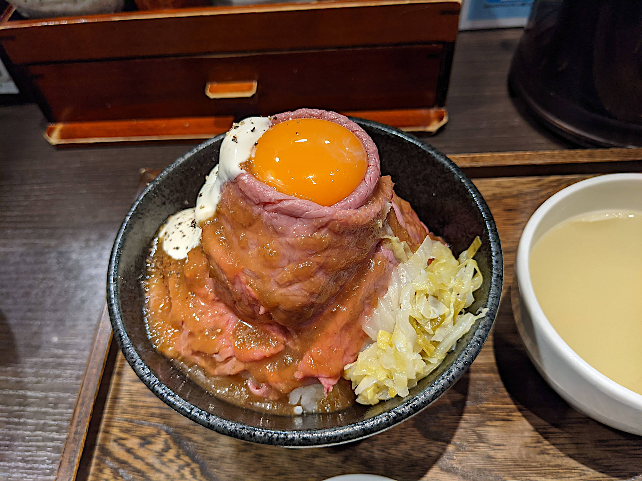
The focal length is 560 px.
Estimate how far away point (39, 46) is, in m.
0.325
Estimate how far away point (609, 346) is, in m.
0.220
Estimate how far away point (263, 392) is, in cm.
22.6
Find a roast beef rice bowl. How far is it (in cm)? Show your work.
Location: (304, 273)
Edge pixels: (158, 232), (473, 322)
Size in pixels = √((473 − 158)² + (322 − 232)²) = 328 px
Actual size ≈ 13.2 cm
Distance = focal length × actual size ÷ size in pixels = 560 × 13.2 ÷ 328 = 22.5 cm
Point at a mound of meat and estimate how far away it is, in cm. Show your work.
Location: (281, 278)
Edge pixels: (169, 355), (400, 198)
Size in pixels = √((400 − 169)² + (355 − 198)²) = 279 px
Actual size ≈ 11.1 cm
Distance = focal length × actual size ÷ size in pixels = 560 × 11.1 ÷ 279 = 22.3 cm
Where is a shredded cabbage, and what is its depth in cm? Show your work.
Location: (415, 319)
Edge pixels: (365, 402), (475, 237)
Size in pixels = √((475 − 365)² + (402 − 237)²) = 198 px
Actual size ≈ 8.0 cm
Distance = focal length × actual size ÷ size in pixels = 560 × 8.0 ÷ 198 = 22.6 cm
